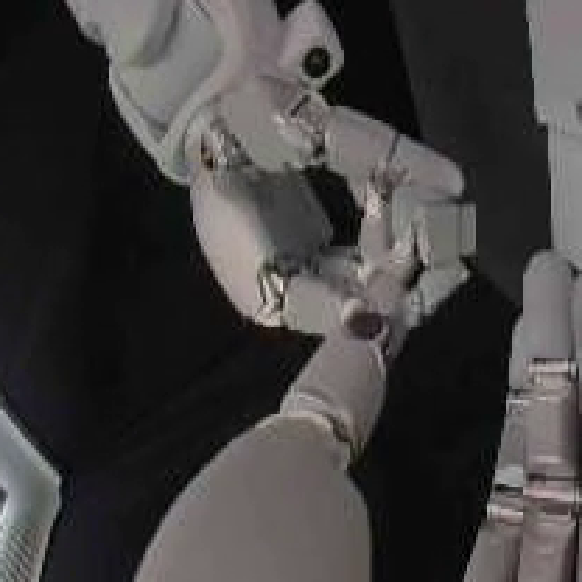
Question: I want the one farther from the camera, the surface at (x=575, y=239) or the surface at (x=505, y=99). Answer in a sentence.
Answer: Of the surface at (x=575, y=239) and the surface at (x=505, y=99), the camera is farther from the surface at (x=505, y=99).

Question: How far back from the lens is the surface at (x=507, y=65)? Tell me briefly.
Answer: The surface at (x=507, y=65) sits 30.4 cm from the camera.

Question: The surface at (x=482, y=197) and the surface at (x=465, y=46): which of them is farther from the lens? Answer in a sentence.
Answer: Out of the surface at (x=482, y=197) and the surface at (x=465, y=46), the one further from the camera is the surface at (x=482, y=197).

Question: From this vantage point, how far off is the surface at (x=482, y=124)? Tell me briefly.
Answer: The depth of the surface at (x=482, y=124) is 40.4 cm.

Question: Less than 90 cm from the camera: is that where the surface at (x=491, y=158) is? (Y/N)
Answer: Y

